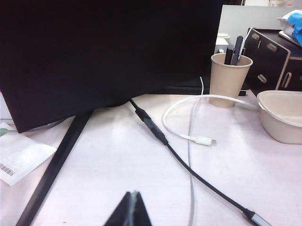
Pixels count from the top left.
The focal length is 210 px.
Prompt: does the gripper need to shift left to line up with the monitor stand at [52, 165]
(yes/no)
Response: Yes.

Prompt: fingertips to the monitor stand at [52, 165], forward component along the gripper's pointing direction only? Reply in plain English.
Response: For the fingertips to be even with the monitor stand at [52, 165], the arm must advance 6.2 inches.

